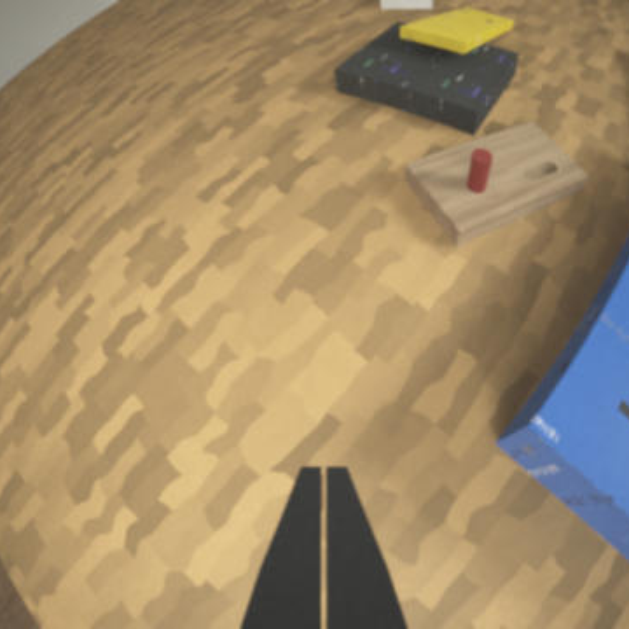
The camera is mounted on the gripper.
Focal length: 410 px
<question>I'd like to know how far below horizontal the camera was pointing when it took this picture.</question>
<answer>63 degrees</answer>
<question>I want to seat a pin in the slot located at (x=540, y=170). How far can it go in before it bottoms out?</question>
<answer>0.5 centimeters</answer>
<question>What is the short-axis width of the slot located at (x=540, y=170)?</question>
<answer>0.9 centimeters</answer>
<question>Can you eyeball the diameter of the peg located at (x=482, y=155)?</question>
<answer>1.1 centimeters</answer>
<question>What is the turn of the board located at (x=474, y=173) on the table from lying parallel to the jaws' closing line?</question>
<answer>23 degrees</answer>
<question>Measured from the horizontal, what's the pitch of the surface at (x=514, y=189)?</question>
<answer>0 degrees</answer>
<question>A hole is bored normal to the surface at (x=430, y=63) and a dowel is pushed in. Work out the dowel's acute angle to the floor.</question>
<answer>90 degrees</answer>
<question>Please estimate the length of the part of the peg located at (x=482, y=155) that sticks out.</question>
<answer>2.4 centimeters</answer>
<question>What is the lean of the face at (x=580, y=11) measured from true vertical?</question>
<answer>90 degrees</answer>
